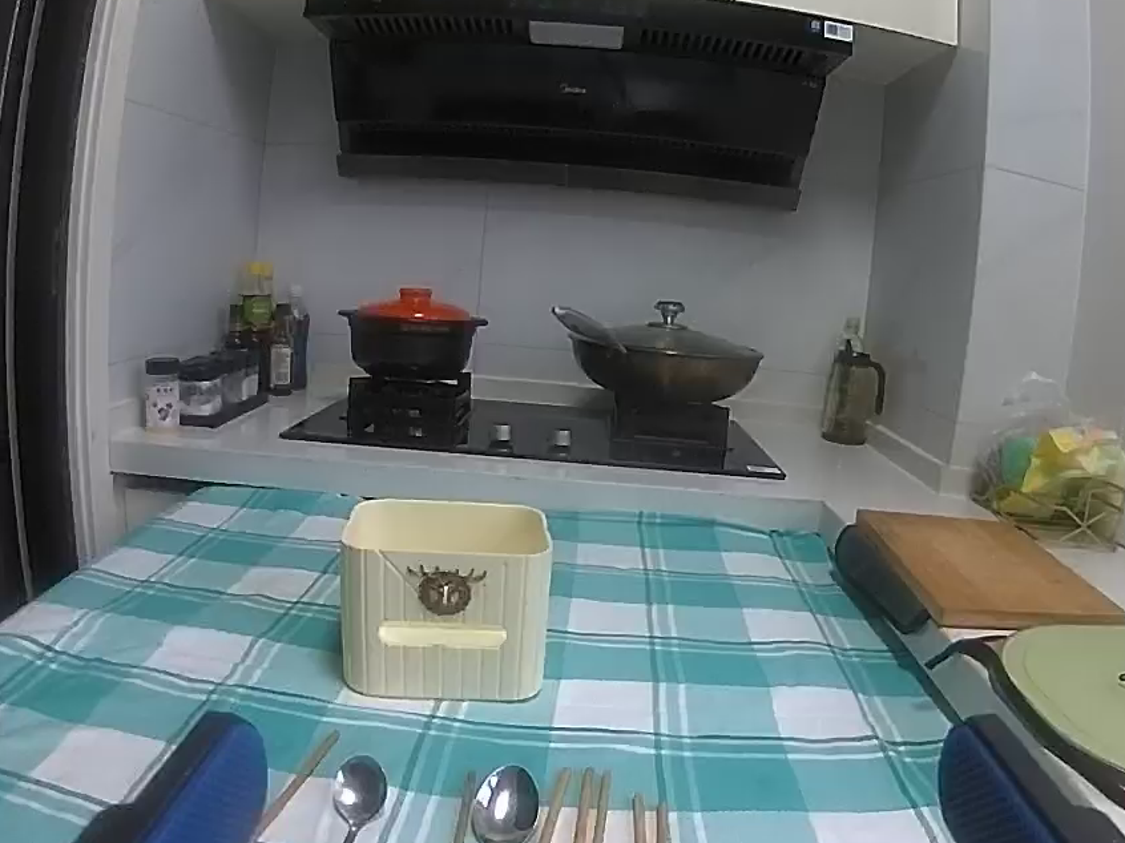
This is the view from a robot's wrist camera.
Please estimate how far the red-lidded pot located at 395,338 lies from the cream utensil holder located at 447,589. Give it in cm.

75.1 centimeters

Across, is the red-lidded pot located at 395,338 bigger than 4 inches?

yep

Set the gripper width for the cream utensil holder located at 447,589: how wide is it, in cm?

15.3 centimeters

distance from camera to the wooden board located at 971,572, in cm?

75.4 centimeters

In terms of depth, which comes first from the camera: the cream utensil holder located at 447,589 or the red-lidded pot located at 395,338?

the cream utensil holder

